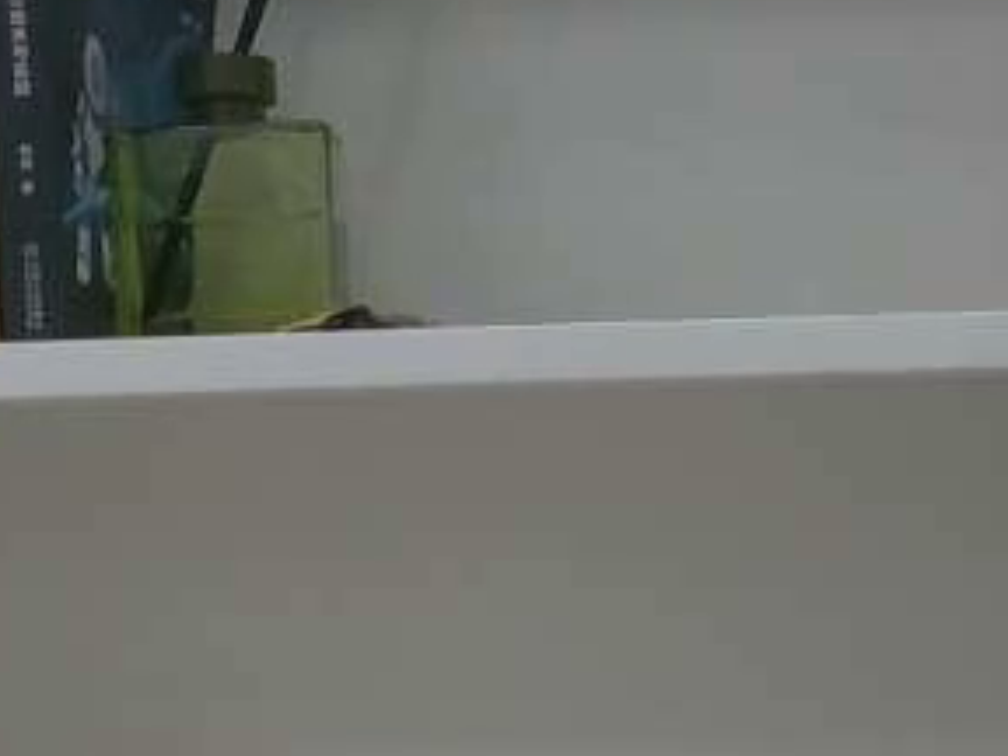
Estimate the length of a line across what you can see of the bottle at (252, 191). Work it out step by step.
Actual size ≈ 8.7 cm
Opposite edges: (115, 197), (335, 188)
Size in pixels = √((335 - 115)² + (197 - 188)²) = 220 px
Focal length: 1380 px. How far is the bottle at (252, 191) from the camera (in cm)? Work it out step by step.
Depth = focal length × actual size / size in pixels = 1380 × 8.7 / 220 = 54.6 cm
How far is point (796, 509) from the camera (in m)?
0.678
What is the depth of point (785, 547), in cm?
68.0
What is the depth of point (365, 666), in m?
0.694
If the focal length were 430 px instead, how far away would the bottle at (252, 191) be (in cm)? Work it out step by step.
Depth = focal length × actual size / size in pixels = 430 × 8.7 / 220 = 17.0 cm
